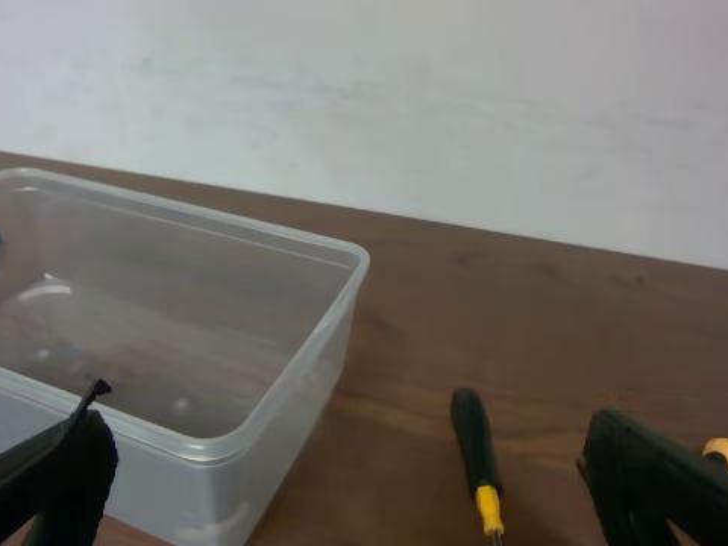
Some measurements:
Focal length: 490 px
1. Could you estimate how far the black screwdriver at pixel column 473, row 446 is from the camera? Tell me briefly.
30.1 centimeters, roughly.
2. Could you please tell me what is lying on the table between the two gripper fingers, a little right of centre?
A screwdriver.
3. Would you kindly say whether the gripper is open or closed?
Open.
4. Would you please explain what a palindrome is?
A palindrome is a word or phrase that reads the same forwards and backwards.
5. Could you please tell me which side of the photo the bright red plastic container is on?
Left, but it's clear, not red.
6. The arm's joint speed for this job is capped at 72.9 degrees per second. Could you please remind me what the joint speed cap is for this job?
72.9 degrees per second.
